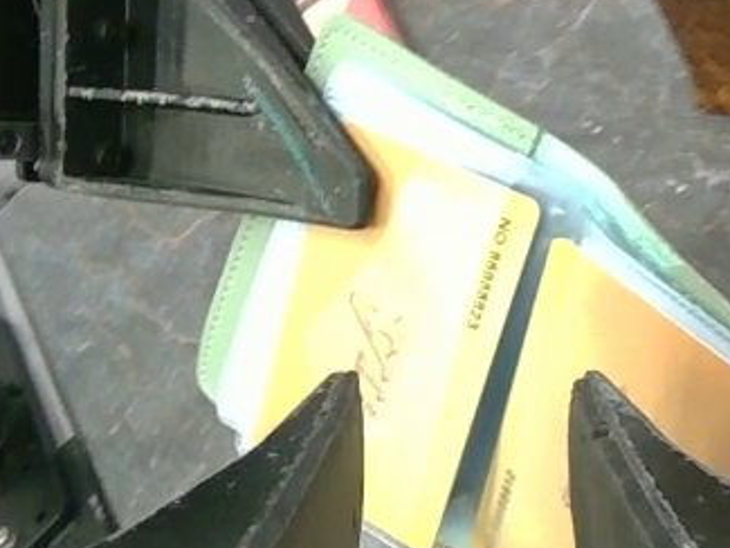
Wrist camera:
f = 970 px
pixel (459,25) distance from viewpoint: 546 mm.
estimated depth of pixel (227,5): 220 mm.
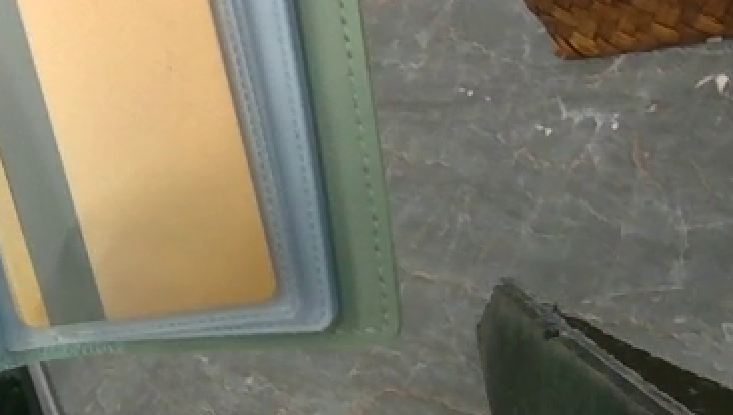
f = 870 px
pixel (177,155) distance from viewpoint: 143 mm.
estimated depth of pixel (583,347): 114 mm.
